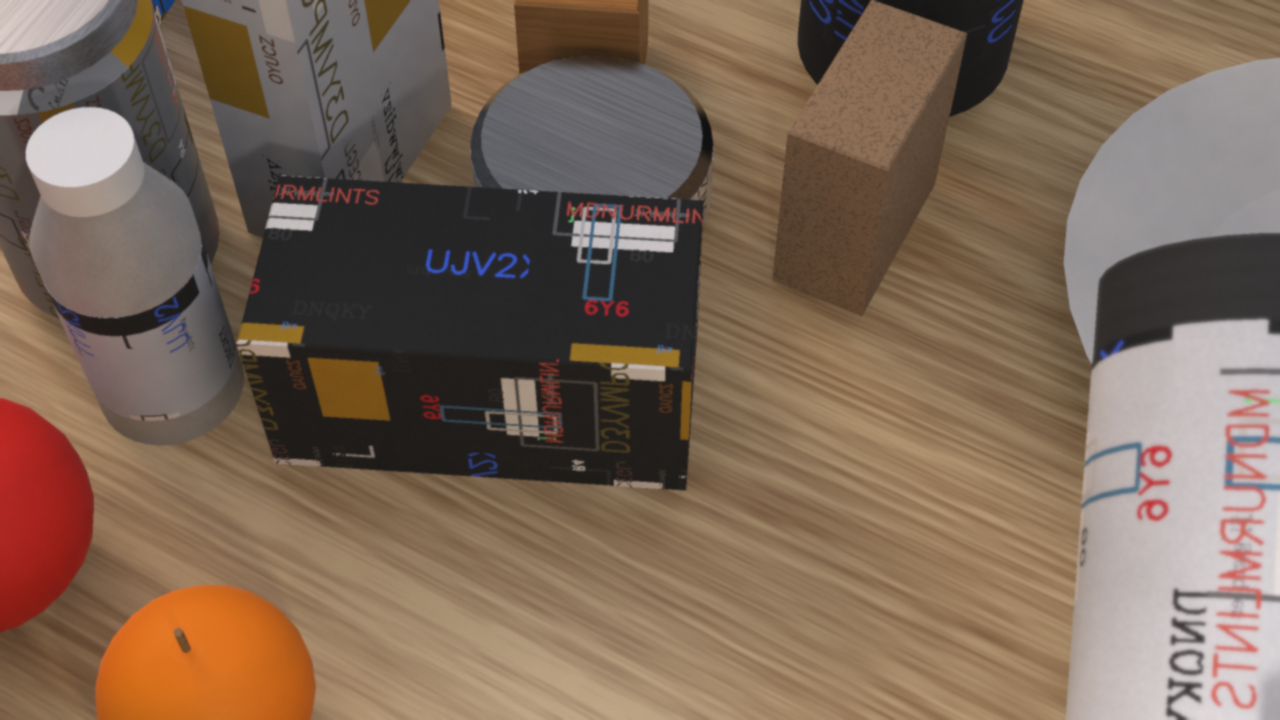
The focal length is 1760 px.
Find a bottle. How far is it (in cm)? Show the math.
Position in the image: (130, 281)
Opposite edges: (55, 307), (202, 242)
Size in pixels = sqrt((202 - 55)^2 + (307 - 242)^2) = 161 px
Real size: about 4.7 cm
Distance = focal length * real size / size in pixels = 1760 * 4.7 / 161 = 51.4 cm
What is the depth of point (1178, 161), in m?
0.634
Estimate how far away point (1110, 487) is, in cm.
30.1
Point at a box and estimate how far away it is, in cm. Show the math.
Position in the image: (476, 331)
Opposite edges: (243, 315), (695, 345)
Size in pixels = sqrt((695 - 243)^2 + (345 - 315)^2) = 453 px
Real size: about 13.5 cm
Distance = focal length * real size / size in pixels = 1760 * 13.5 / 453 = 52.5 cm
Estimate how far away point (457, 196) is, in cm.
55.1
